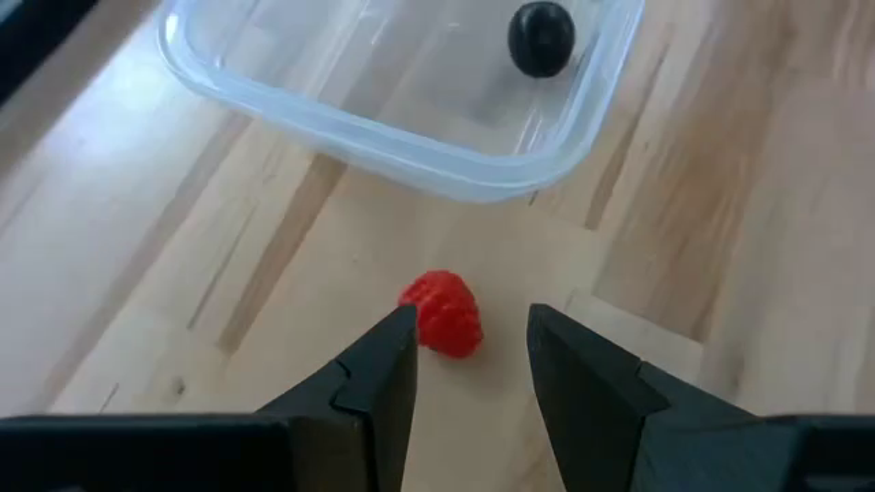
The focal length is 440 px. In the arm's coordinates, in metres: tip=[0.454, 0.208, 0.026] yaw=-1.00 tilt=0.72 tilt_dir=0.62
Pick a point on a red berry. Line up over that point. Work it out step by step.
Red berry: pixel (443, 313)
Going straight down, the gripper lands at: (478, 344)
Offset right in the image ≈ -0.010 m
Offset up in the image ≈ 0.008 m
Image right, in the arm's axes = (cos(yaw), sin(yaw)) = (cos(-1.00), sin(-1.00)) = (0.540, -0.841)
Image up, in the arm's axes = (-sin(yaw), cos(yaw)) = (0.841, 0.540)
Move = offset right × image right + offset up × image up = -0.010 × (0.540, -0.841) + 0.008 × (0.841, 0.540) = (0.001, 0.013) m
Target = tip + move = (0.454, 0.208) + (0.001, 0.013) = (0.455, 0.221) m
Distance to move = √(0.001² + 0.013²) = 0.013 m
Lined up to begin with (within 0.02 m)? 0.013 < 0.02, so yes
